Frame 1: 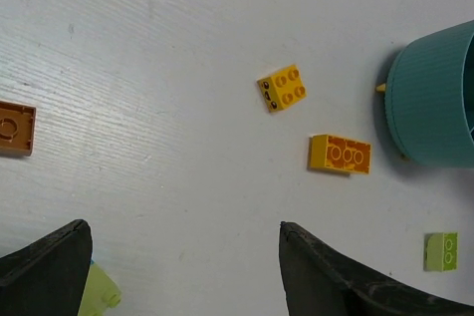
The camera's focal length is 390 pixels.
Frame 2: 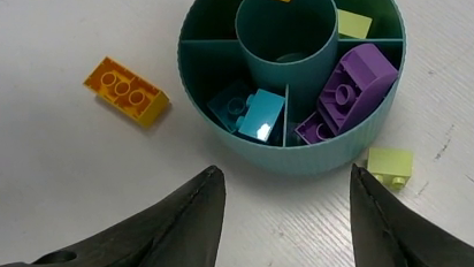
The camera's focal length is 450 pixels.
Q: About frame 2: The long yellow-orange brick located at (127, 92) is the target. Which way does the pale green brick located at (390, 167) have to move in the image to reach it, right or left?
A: left
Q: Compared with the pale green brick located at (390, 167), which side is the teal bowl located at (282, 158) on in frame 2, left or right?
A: left
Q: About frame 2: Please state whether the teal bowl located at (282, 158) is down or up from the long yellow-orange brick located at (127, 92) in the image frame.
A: down
